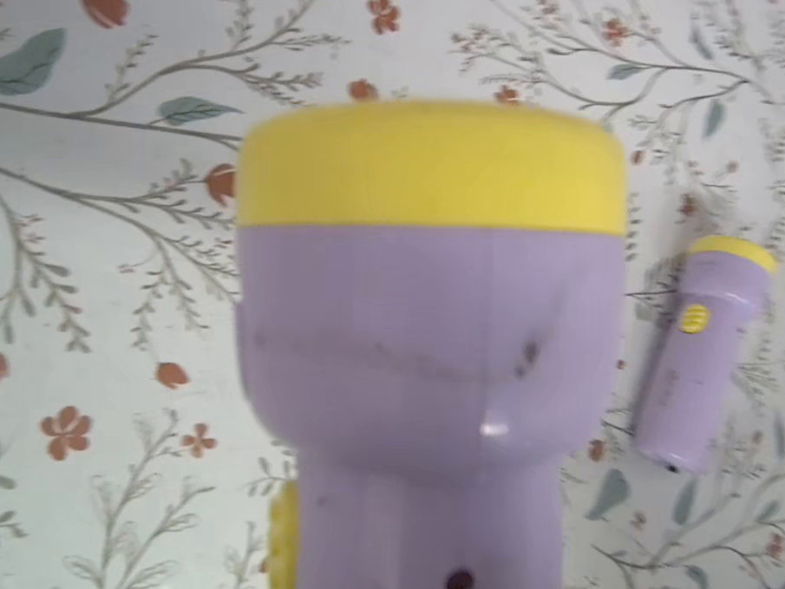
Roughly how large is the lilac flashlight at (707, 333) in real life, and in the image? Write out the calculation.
Real size ≈ 12.2 cm
Opposite edges: (666, 465), (738, 238)
Apparent size = sqrt((738 - 666)^2 + (465 - 238)^2) = 238 px
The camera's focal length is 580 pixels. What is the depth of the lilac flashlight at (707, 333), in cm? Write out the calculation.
Depth = focal length * real size / apparent size = 580 * 12.2 / 238 = 29.7 cm
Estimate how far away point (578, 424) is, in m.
0.064
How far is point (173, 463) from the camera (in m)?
0.217
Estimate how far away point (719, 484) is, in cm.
33.5
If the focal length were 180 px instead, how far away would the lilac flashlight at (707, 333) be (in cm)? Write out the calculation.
Depth = focal length * real size / apparent size = 180 * 12.2 / 238 = 9.2 cm
